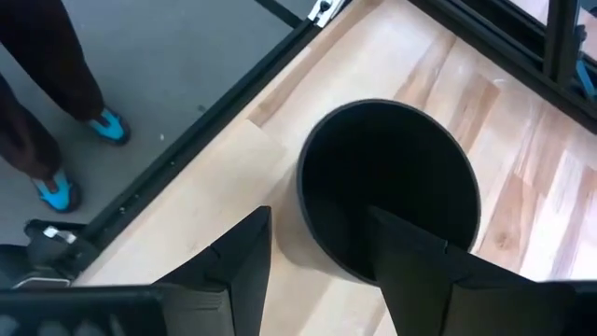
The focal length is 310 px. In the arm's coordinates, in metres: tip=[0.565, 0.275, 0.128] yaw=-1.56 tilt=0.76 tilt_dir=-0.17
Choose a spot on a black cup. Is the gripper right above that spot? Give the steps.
Black cup: pixel (387, 188)
Spot straight below the gripper: (281, 256)
Offset right in the image ≈ 0.050 m
Offset up in the image ≈ 0.030 m
Image right, in the arm's axes = (cos(yaw), sin(yaw)) = (cos(-1.56), sin(-1.56)) = (0.011, -1.000)
Image up, in the arm's axes = (-sin(yaw), cos(yaw)) = (1.000, 0.011)
Move = offset right × image right + offset up × image up = 0.050 × (0.011, -1.000) + 0.030 × (1.000, 0.011) = (0.031, -0.050) m
Target = tip + move = (0.565, 0.275) + (0.031, -0.050) = (0.596, 0.225) m
Distance to move = √(0.031² + (-0.050)²) = 0.059 m
Lined up (within 0.02 m)? 0.059 ≥ 0.02, so no
